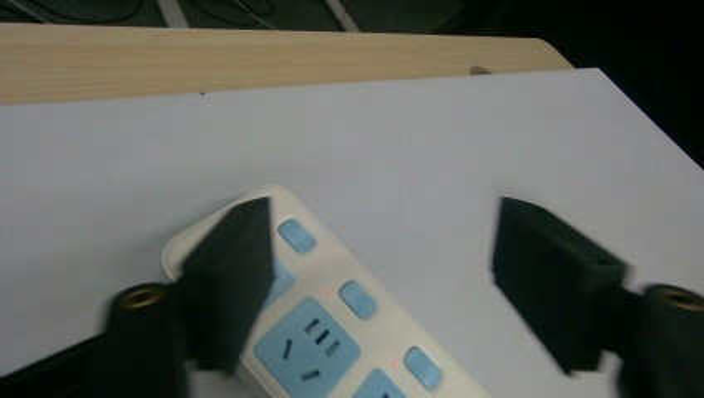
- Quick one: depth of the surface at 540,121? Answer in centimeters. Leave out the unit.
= 39.0
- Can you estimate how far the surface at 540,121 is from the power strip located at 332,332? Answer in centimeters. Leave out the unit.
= 34.7
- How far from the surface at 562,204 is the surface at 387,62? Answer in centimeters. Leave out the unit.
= 22.4
